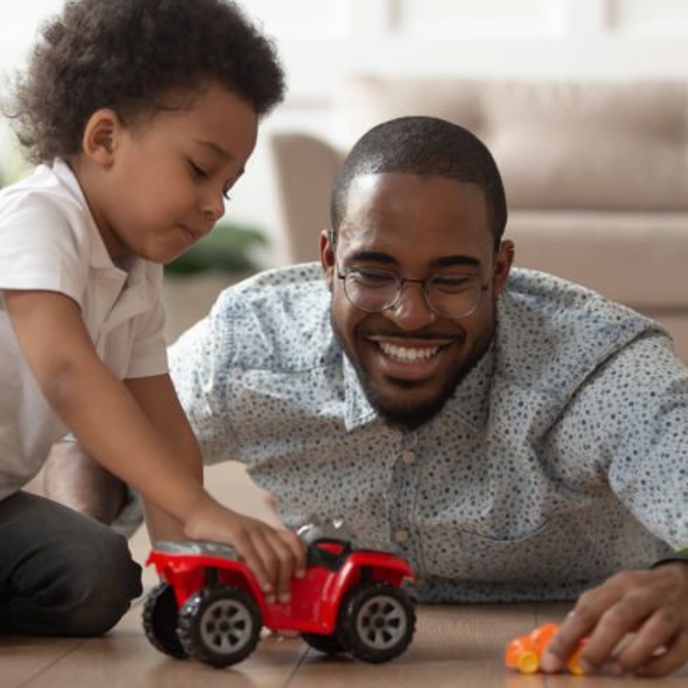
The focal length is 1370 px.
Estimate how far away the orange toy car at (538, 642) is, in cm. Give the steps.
Opposite edges: (507, 647), (582, 649)
True size ≈ 7.1 cm
Size in pixels = √((582 - 507)² + (649 - 647)²) = 75 px
Depth = focal length · true size / size in pixels = 1370 · 7.1 / 75 = 129.7 cm
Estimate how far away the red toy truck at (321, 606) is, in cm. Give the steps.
Opposite edges: (141, 616), (414, 607)
True size ≈ 26.5 cm
Size in pixels = √((414 - 141)² + (616 - 607)²) = 273 px
Depth = focal length · true size / size in pixels = 1370 · 26.5 / 273 = 133.0 cm
